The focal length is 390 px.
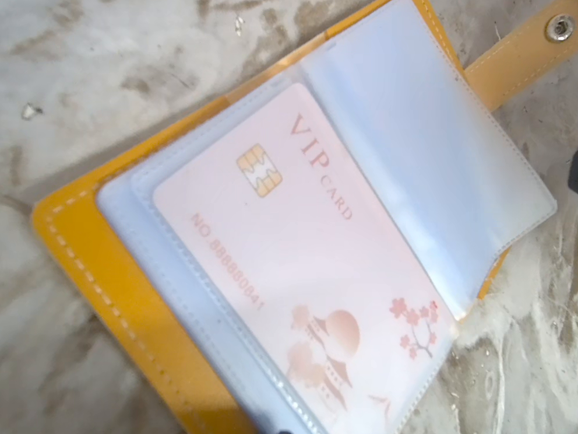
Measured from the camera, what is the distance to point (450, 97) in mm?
153

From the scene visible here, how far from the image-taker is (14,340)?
7.7cm

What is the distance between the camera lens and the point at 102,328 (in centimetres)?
8.5

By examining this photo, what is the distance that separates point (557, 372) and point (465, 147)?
0.100 m

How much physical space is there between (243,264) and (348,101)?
61 millimetres

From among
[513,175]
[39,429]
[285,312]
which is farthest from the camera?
[513,175]

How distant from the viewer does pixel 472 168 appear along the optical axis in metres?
0.150

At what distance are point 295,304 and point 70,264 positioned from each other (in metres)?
0.053

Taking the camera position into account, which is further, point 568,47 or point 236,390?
point 568,47

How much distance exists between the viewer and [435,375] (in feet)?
0.405

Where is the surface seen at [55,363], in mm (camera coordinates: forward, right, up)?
(80, -50, -29)

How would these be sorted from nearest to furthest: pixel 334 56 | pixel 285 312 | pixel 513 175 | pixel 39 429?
pixel 39 429, pixel 285 312, pixel 334 56, pixel 513 175

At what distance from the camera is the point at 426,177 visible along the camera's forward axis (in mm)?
136

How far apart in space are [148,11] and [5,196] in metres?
0.059

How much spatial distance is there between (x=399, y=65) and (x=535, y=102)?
4.20 inches

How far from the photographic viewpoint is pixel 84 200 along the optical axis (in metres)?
0.084

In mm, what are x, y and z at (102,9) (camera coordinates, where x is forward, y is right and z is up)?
(101, -48, 49)

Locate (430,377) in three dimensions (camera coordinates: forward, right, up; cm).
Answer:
(12.2, 4.3, -4.6)

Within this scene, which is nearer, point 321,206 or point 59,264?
point 59,264

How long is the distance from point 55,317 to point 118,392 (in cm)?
2.1

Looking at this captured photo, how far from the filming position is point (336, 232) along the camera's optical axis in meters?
0.111

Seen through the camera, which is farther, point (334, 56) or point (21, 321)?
point (334, 56)

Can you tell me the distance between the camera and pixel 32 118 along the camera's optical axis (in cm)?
8.7
